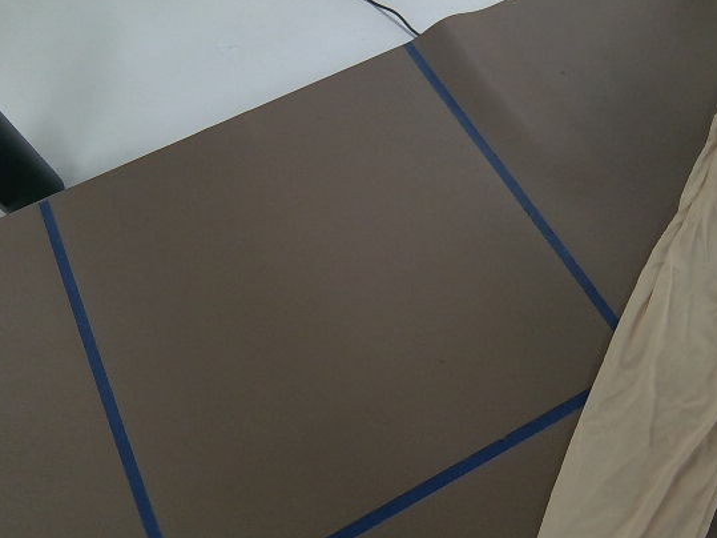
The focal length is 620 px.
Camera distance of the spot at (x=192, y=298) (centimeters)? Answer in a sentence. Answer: Along the camera's viewing axis, the spot at (x=192, y=298) is 54.7 centimeters out.
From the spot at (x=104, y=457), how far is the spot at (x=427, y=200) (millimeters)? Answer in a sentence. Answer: The straight-line distance between the spot at (x=104, y=457) and the spot at (x=427, y=200) is 349 millimeters.
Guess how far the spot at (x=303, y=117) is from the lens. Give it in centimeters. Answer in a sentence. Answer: The distance between the lens and the spot at (x=303, y=117) is 62.3 centimeters.
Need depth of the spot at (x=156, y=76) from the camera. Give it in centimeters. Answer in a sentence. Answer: In camera coordinates, the spot at (x=156, y=76) has a depth of 79.3 centimeters.
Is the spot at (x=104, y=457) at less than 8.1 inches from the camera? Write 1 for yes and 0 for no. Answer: 0
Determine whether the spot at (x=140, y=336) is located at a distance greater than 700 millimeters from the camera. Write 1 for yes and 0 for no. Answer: 0
